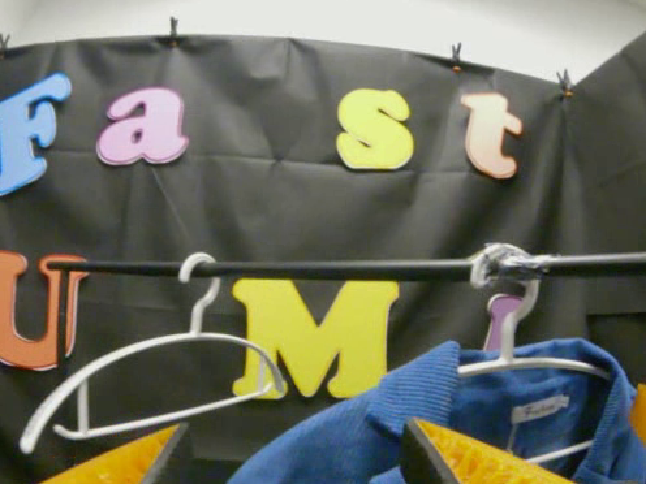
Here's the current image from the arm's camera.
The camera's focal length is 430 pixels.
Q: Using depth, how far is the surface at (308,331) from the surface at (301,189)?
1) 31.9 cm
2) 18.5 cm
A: 1
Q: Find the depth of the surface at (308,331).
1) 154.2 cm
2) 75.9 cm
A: 2
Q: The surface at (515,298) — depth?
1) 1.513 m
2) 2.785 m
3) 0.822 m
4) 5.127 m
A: 3
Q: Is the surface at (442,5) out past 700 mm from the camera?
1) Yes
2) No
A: 1
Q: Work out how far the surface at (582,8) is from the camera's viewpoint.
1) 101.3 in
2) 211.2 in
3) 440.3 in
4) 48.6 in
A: 4
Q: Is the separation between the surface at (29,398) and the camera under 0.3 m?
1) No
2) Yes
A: 1
